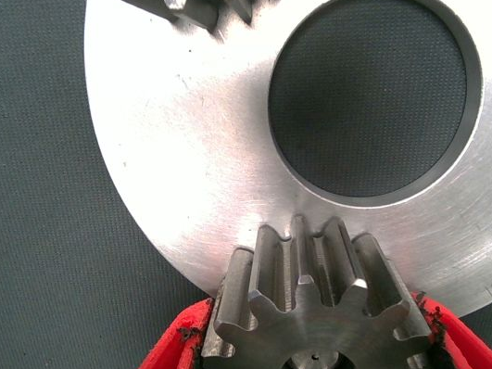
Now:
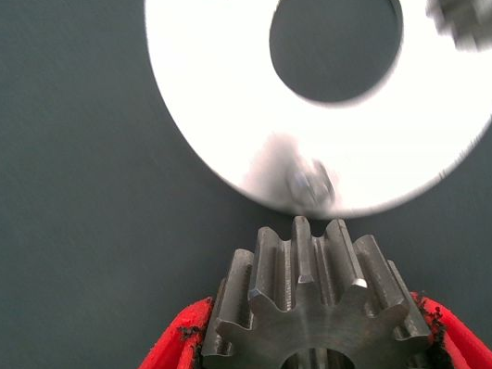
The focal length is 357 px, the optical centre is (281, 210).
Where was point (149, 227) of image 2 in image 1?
[127, 341]
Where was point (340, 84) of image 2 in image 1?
[381, 164]
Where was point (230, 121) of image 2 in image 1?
[221, 224]
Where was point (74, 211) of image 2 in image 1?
[29, 324]
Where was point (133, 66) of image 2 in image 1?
[81, 146]
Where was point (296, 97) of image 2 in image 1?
[316, 190]
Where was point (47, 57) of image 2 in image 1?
out of view
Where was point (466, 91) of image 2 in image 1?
out of view
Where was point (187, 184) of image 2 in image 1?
[171, 292]
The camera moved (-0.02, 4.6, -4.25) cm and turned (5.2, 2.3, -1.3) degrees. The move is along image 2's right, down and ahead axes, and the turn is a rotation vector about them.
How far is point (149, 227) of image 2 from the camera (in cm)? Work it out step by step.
Same point in image 1: (127, 341)
Lens distortion: small
Without the rotation = (127, 341) rotated by (-5.2, -2.3, 1.3) degrees = (100, 378)
Shift in y = 378 − 227 = 151 px
Pixels from centre = 378 − 210 = 168 px
Depth = (focal length × move down − pixels from centre × move ahead) ÷ shift = (357 × 4.6 − 168 × (-4.25)) ÷ 151 = (1642.2 − (-714)) ÷ 151 = 2356.2 ÷ 151 = 15.6 cm
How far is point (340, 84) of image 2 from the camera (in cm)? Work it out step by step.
Same point in image 1: (381, 164)
Lens distortion: small
Without the rotation = (381, 164) rotated by (-5.2, -2.3, 1.3) degrees = (366, 199)
Shift in y = 199 − 84 = 115 px
Pixels from centre = 199 − 210 = -11 px
Depth = (focal length × move down − pixels from centre × move ahead) ÷ shift = (357 × 4.6 − (-11) × (-4.25)) ÷ 115 = (1642.2 − 46.75) ÷ 115 = 1595.45 ÷ 115 = 13.9 cm
